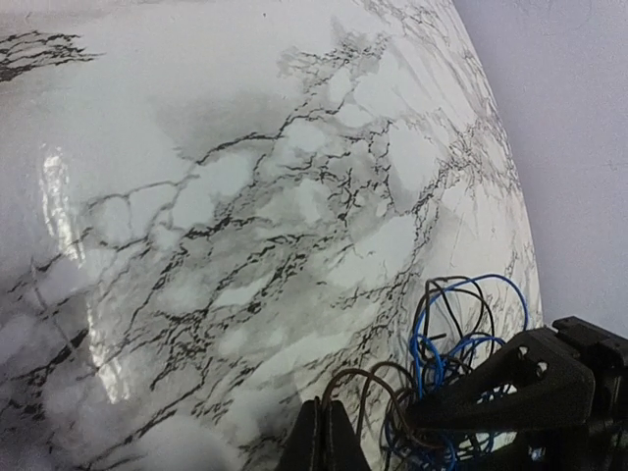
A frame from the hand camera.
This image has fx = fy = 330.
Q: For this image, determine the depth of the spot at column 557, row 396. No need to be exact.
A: Around 0.09 m
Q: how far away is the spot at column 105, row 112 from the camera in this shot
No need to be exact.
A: Around 0.07 m
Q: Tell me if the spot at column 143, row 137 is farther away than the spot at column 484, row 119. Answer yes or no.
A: No
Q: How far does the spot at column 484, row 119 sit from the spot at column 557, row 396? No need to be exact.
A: Around 0.35 m
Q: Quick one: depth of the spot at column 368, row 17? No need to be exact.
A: Around 0.19 m
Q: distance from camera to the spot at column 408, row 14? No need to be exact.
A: Around 0.25 m
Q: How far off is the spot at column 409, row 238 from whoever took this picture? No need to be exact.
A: Around 0.17 m
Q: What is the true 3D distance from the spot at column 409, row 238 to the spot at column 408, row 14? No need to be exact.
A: Around 0.22 m
